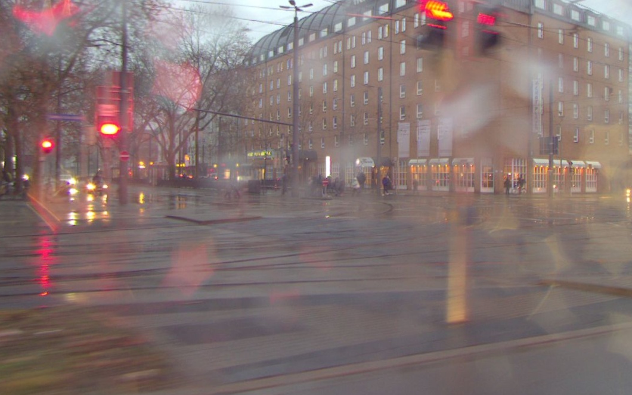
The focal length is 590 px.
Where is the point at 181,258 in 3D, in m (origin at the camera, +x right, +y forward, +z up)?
(-2.47, 10.93, -1.06)

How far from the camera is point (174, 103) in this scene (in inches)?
2922

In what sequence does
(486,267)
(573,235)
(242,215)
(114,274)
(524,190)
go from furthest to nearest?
(524,190), (114,274), (242,215), (573,235), (486,267)

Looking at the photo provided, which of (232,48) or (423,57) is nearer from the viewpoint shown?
(423,57)

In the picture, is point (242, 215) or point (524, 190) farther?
point (524, 190)

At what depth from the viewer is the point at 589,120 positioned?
240 feet

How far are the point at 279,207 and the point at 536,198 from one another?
32472mm

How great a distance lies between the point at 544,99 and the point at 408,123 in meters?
16.2

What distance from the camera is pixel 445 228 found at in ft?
19.8

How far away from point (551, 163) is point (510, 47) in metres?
12.9

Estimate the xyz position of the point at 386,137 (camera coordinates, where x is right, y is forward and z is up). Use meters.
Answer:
(9.43, 77.75, 7.70)

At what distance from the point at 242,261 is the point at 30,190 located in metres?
27.6

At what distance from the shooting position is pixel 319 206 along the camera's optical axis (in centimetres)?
4100

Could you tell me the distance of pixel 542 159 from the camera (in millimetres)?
60387

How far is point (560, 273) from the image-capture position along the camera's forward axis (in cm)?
861

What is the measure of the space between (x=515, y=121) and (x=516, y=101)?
2.10m

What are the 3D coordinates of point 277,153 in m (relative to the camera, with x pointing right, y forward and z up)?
(-3.21, 49.07, 3.59)

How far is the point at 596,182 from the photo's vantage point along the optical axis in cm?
7453

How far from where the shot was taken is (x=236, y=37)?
6143 centimetres

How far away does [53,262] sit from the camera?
33.1ft

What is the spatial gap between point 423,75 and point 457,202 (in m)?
1.32

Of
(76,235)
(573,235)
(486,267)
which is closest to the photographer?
(486,267)

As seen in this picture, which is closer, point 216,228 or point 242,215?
point 216,228
